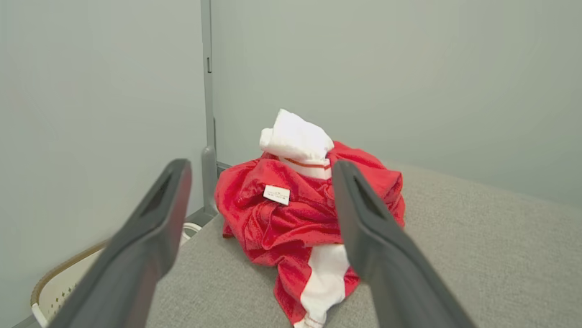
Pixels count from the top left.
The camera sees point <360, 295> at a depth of 0.32 metres.
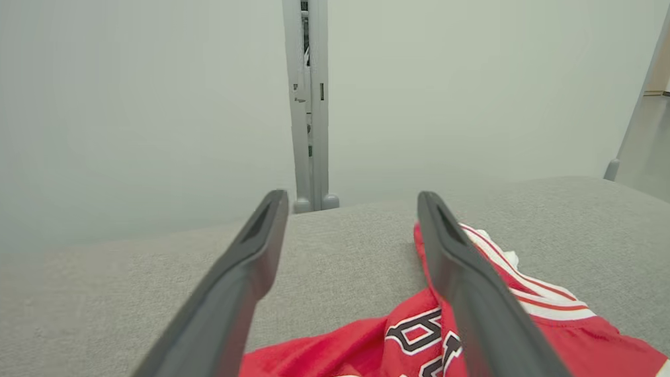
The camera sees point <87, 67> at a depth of 0.54 metres.
